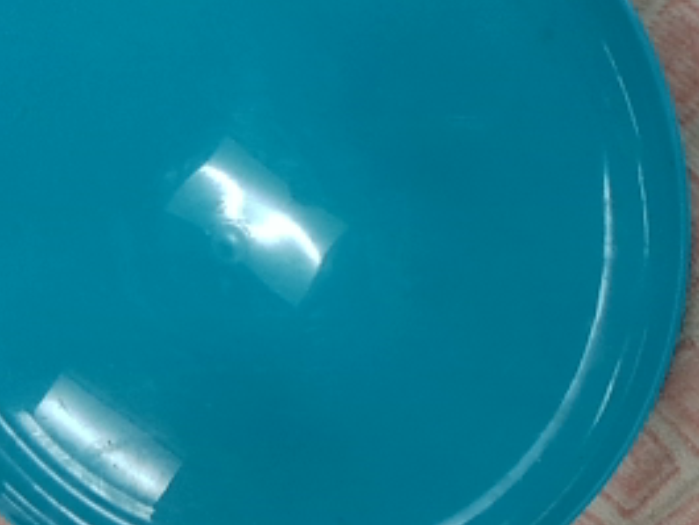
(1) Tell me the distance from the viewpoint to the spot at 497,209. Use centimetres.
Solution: Approx. 15.4 centimetres
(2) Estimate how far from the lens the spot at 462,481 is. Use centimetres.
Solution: Approx. 16.7 centimetres
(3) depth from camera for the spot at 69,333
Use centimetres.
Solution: Approx. 18.3 centimetres
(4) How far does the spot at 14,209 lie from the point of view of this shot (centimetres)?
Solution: Approx. 17.8 centimetres
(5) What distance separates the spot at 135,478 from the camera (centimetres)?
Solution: Approx. 18.7 centimetres
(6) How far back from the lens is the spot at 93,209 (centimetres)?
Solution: Approx. 17.4 centimetres
